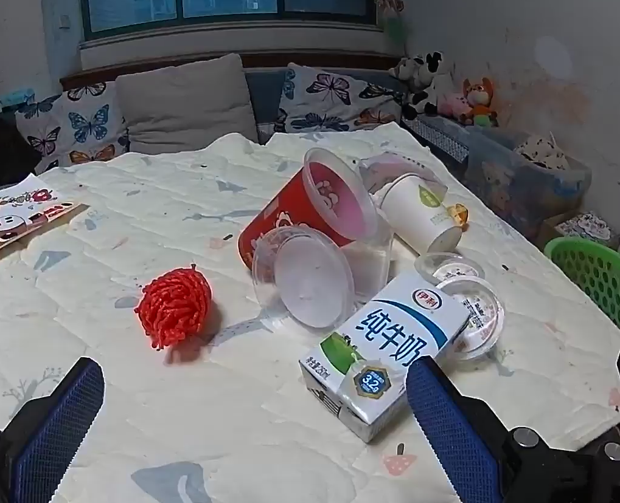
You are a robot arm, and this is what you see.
Operator: Does the spot at (181, 224) appear deeper in the image than the spot at (468, 61)? True or false?
Robot: false
Operator: The spot at (468, 61) is how far from the spot at (8, 218)?
Robot: 6.1 ft
Operator: What's the z-distance of the spot at (8, 218) from the camera?
Robot: 1.4 ft
Operator: I want to know how far the spot at (282, 109) is from the camera.
Robot: 5.5 ft
